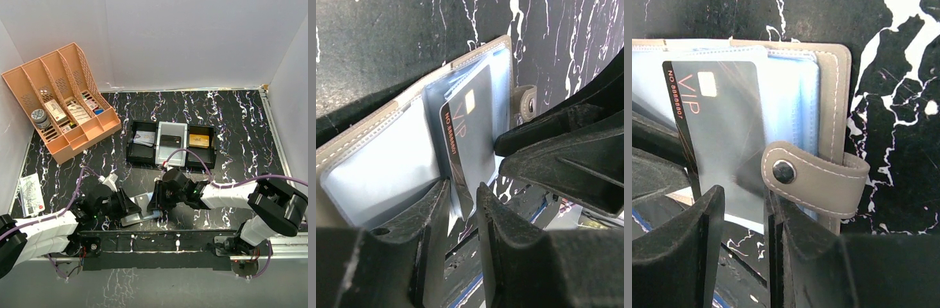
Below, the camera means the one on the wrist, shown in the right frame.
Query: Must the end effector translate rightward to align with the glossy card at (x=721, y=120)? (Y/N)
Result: N.
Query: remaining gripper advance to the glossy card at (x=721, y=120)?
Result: Around 2.4 centimeters.
